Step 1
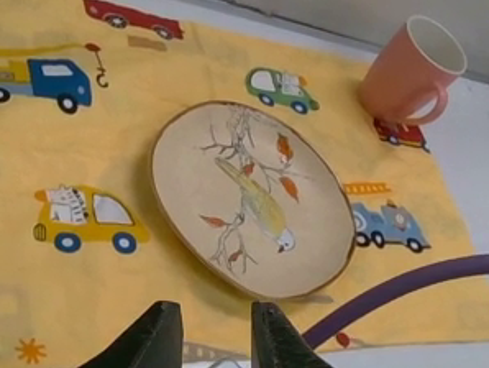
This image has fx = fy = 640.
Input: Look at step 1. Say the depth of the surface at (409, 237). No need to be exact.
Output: approx. 656 mm
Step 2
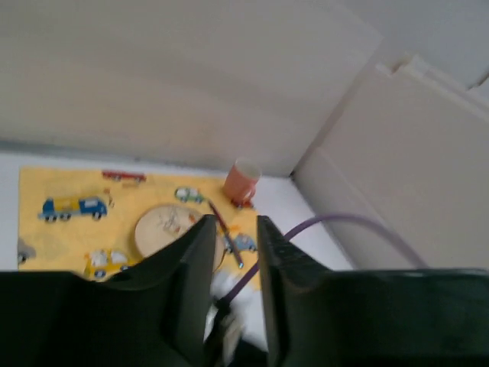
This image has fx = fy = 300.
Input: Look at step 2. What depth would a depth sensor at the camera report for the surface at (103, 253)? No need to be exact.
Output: approx. 543 mm
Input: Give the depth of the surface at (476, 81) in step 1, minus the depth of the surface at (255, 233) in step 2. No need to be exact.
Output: 137 mm
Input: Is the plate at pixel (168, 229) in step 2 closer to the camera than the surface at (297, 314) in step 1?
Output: no
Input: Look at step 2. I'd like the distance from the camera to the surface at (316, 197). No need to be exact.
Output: approx. 1100 mm
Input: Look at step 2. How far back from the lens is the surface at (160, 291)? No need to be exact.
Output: approx. 60 mm
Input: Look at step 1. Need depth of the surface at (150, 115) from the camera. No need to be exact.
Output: approx. 571 mm
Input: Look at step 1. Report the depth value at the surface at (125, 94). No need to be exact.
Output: approx. 570 mm
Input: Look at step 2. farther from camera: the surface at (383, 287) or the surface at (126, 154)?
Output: the surface at (126, 154)
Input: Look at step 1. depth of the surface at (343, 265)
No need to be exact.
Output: approx. 552 mm
